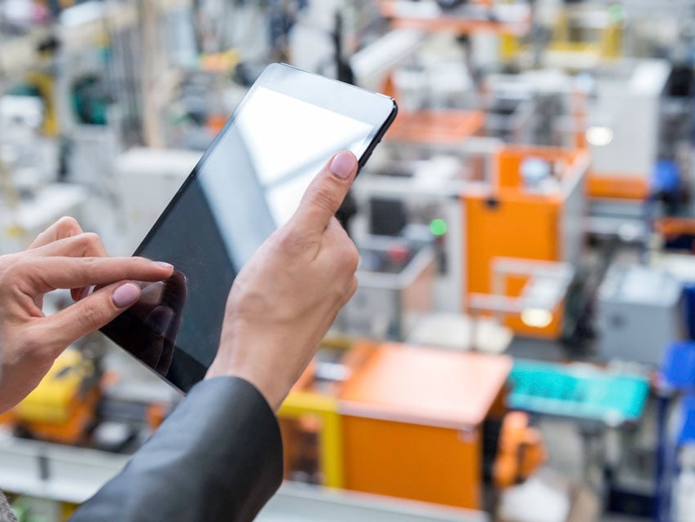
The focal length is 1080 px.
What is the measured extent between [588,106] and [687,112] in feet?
4.21

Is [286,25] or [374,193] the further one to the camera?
[374,193]

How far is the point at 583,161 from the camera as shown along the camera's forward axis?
9836mm

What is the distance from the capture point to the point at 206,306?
42.6 inches

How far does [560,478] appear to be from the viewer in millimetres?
5874

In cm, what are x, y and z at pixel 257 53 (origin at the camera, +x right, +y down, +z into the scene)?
(-123, -285, 1491)

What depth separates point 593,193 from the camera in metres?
11.6

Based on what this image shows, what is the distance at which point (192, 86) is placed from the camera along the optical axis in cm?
1190

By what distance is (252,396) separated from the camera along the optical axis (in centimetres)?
85

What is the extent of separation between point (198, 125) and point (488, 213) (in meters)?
3.88

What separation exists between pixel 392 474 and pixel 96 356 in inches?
91.7

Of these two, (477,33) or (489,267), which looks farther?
(477,33)

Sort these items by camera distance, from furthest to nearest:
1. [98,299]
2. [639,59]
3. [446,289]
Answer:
[639,59]
[446,289]
[98,299]

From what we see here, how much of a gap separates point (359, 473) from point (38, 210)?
468 centimetres

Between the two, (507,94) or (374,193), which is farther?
(507,94)

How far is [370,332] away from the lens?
736 centimetres

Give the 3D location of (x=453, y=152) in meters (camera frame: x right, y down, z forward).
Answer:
(1.00, -1.03, 10.26)

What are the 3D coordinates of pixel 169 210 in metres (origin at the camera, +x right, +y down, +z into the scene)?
(-0.20, -0.06, 1.19)

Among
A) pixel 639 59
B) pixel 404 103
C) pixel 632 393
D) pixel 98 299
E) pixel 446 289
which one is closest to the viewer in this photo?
pixel 98 299

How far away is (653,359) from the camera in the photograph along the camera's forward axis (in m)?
8.15

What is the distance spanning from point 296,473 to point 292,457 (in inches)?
4.3

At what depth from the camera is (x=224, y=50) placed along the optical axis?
1395 cm

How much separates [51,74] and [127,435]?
28.1ft
